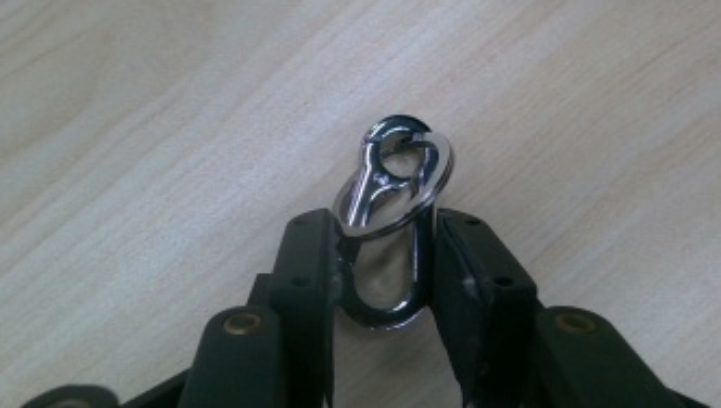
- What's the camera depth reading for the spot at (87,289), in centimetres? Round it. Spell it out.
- eleven centimetres
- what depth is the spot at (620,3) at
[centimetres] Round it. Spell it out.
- twelve centimetres
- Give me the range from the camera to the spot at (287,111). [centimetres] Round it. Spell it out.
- eleven centimetres
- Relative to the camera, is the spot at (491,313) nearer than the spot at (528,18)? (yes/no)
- yes
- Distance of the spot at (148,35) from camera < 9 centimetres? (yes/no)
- no
